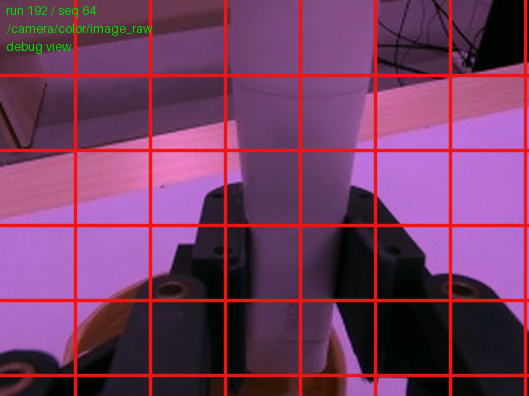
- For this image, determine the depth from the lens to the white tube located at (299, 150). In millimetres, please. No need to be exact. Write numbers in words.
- Sixty-eight millimetres
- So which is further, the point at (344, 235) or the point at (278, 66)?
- The point at (344, 235)
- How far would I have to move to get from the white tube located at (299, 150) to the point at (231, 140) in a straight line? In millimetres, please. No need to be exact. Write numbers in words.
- Three hundred eleven millimetres
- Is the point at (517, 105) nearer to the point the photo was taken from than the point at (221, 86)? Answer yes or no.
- Yes
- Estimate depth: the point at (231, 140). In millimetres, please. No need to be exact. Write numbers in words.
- Three hundred seventy-five millimetres
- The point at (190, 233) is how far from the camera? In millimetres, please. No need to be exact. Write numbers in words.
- Two hundred sixty-four millimetres
